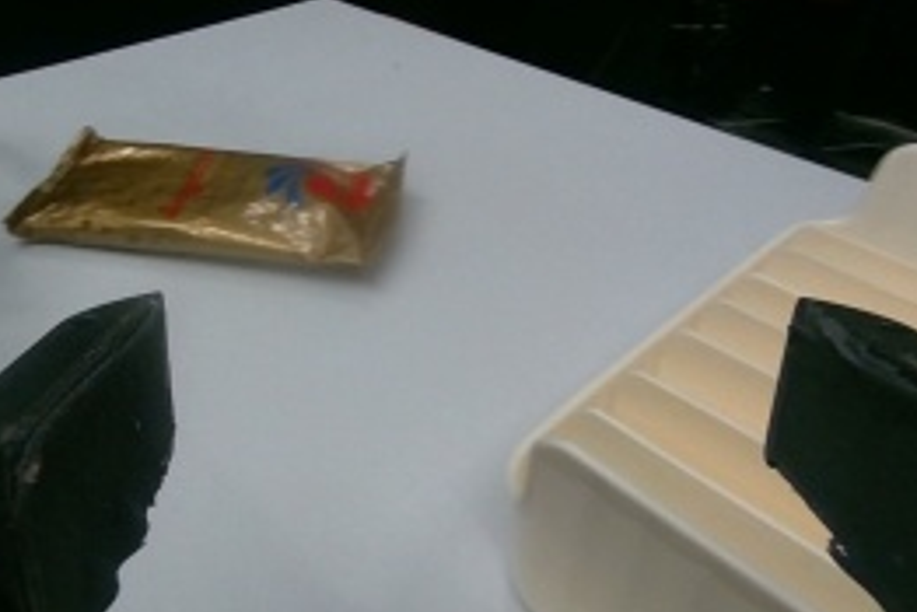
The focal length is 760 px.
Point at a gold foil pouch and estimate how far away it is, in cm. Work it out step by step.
Location: (152, 197)
Edges: (40, 181), (389, 216)
Size in the image = √((389 - 40)² + (216 - 181)²) = 351 px
Real size ≈ 19.1 cm
Depth = focal length · real size / size in the image = 760 · 19.1 / 351 = 41.4 cm
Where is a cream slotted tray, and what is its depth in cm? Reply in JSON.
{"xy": [680, 578], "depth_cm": 16.6}
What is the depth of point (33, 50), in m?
0.916
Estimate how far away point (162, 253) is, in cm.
39.3
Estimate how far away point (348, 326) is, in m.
0.350
